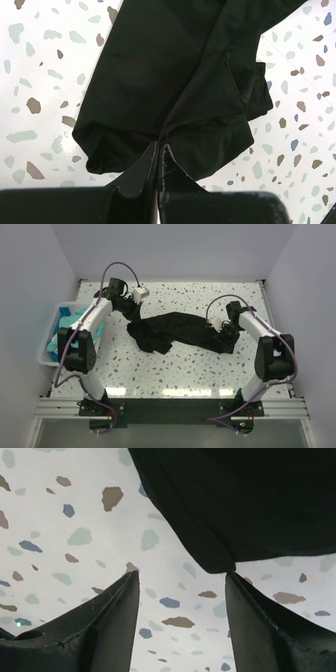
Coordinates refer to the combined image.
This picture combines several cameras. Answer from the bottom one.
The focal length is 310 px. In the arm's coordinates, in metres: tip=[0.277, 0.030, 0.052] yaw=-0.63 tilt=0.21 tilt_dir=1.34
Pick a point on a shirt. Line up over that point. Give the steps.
Shirt: at (271, 452)
Spot straight below the gripper: (187, 524)
Gap right in the picture ≈ 0.041 m
Gap up in the picture ≈ 0.049 m
Picture right, in the arm's axes = (cos(yaw), sin(yaw)) = (cos(-0.63), sin(-0.63)) = (0.808, -0.589)
Picture up, in the arm's axes = (-sin(yaw), cos(yaw)) = (0.589, 0.808)
Move = gap right · picture right + gap up · picture up = 0.041 · (0.808, -0.589) + 0.049 · (0.589, 0.808) = (0.062, 0.015) m
Target = tip + move = (0.277, 0.030) + (0.062, 0.015) = (0.339, 0.045) m
Length of the move = √(0.062² + 0.015²) = 0.064 m
Already lined up (within 0.02 m)? 0.064 ≥ 0.02, so no
